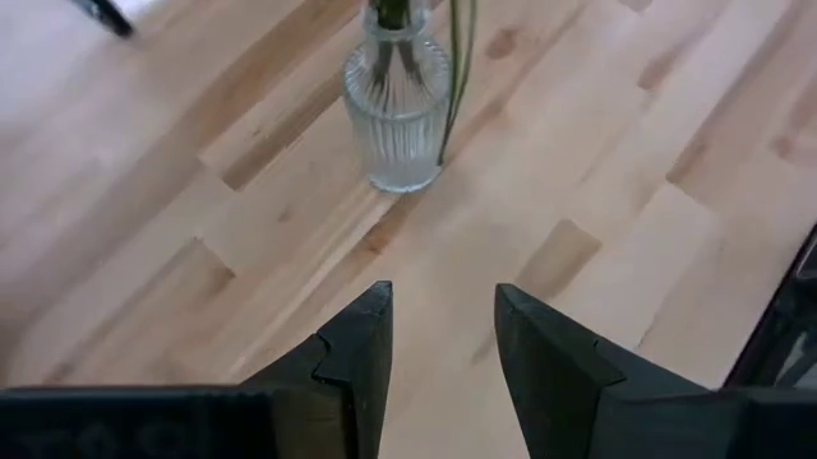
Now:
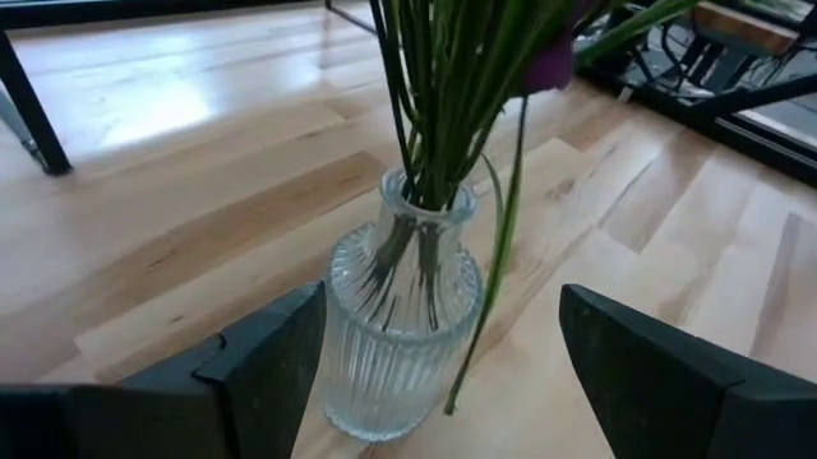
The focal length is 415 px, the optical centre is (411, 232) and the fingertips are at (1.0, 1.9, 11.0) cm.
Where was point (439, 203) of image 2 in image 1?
[403, 21]
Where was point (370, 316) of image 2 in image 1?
[382, 110]
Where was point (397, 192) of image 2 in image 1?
[373, 23]
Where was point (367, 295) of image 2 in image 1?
[376, 97]
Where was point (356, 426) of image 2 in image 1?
[393, 183]
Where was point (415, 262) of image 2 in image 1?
[400, 65]
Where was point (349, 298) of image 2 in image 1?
[365, 103]
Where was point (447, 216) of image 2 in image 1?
[410, 29]
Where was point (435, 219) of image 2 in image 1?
[403, 36]
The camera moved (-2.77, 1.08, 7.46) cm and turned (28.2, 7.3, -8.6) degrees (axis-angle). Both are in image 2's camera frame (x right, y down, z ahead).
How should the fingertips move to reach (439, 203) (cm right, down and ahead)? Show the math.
Same point in image 1: (403, 21)
Lens distortion: small
Corrected for the turn = (403, 21) rotated by (-28.2, -7.3, 8.6) degrees = (367, 237)
Parallax in x = 367 − 439 = -72 px
Pixels from centre = 367 − 411 = -44 px
Depth = (focal length × move right − pixels from centre × move ahead) / parallax = (415 × (-2.77) − (-44) × 7.46) / (-72) = (-1149.55 − (-328.24)) / (-72) = -821.31 / (-72) = 11.4 cm
Right of the camera = (x − centre x) × depth / focal length = (439 − 411) × 11.4 / 415 = 0.8 cm
Down from the camera = (y − centre y) × depth / focal length = (203 − 232) × 11.4 / 415 = -0.8 cm
Offset = (right, down, depth) − fingertips = (0.8, -0.8, 11.4) − (1.0, 1.9, 11.0) = (-0.2, -2.7, 0.4) cm
Between the fingers? no
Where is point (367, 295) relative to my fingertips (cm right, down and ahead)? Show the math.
Same point in image 1: (376, 97)
Lens distortion: small
Corrected for the turn = (376, 97) rotated by (-28.2, -7.3, 8.6) degrees = (328, 298)
Parallax in x = 328 − 367 = -39 px
Pixels from centre = 328 − 411 = -83 px
Depth = (focal length × move right − pixels from centre × move ahead) / parallax = (415 × (-2.77) − (-83) × 7.46) / (-39) = (-1149.55 − (-619.18)) / (-39) = -530.37 / (-39) = 13.6 cm
Right of the camera = (x − centre x) × depth / focal length = (367 − 411) × 13.6 / 415 = -1.4 cm
Down from the camera = (y − centre y) × depth / focal length = (295 − 232) × 13.6 / 415 = 2.1 cm
Offset = (right, down, depth) − fingertips = (-1.4, 2.1, 13.6) − (1.0, 1.9, 11.0) = (-2.4, 0.2, 2.6) cm
Between the fingers? no
